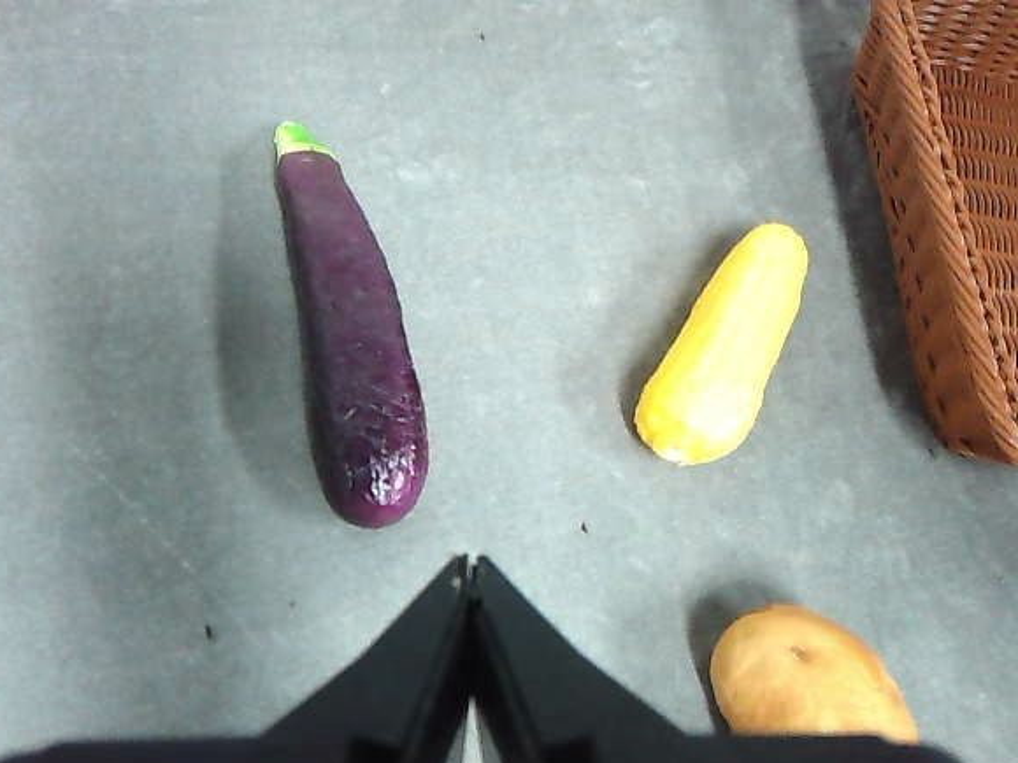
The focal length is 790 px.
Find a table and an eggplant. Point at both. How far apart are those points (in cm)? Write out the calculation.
Table: at (72, 351), depth ≈ 28.9 cm
Eggplant: at (353, 335), depth ≈ 28.4 cm
Difference in the image plane ≈ 10.2 cm
Depth difference = 28.9 − 28.4 = 0.5 cm
Total distance = √(difference in the image plane² + depth difference²) = √(10.2² + 0.5²) = 10.2 cm
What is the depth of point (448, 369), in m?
0.330
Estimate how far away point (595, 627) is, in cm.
31.3
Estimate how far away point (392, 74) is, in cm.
36.9
